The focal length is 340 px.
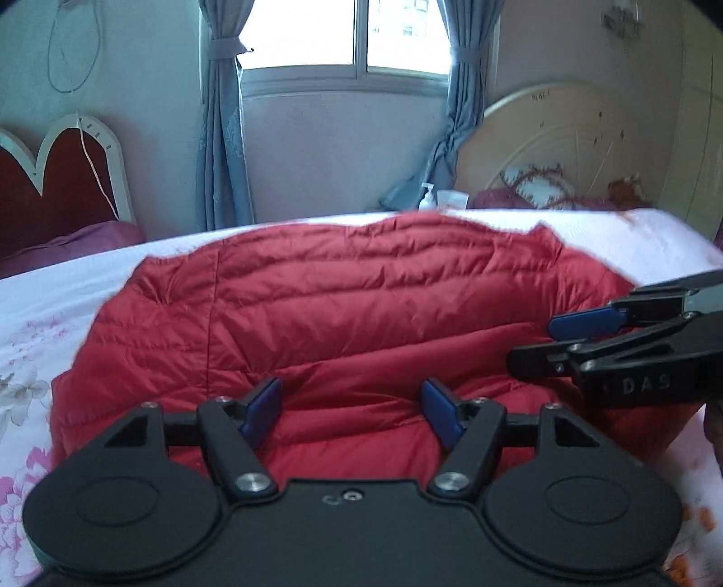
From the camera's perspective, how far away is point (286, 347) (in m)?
0.180

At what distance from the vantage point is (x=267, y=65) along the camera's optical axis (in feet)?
3.091

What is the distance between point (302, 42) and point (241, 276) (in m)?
1.145

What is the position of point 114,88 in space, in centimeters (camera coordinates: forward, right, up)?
(75.6, -81.4, 75.1)

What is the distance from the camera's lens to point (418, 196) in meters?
1.195

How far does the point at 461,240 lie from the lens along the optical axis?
275mm

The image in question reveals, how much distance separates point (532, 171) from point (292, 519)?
1.554m

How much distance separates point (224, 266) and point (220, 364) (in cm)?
10.1

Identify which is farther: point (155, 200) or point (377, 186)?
point (377, 186)

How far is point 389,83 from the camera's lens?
1.063m

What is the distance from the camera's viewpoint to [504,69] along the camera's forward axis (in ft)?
3.421

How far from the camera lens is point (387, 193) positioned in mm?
1316

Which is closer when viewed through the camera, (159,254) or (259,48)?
(159,254)

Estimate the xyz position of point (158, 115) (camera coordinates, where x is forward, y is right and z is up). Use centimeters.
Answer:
(88.1, -66.1, 65.6)

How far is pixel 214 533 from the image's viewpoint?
0.152ft

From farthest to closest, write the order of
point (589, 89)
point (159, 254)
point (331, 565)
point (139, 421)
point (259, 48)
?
1. point (589, 89)
2. point (259, 48)
3. point (159, 254)
4. point (139, 421)
5. point (331, 565)

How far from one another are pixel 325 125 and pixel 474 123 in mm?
566

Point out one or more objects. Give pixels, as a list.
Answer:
- bed (41, 316)
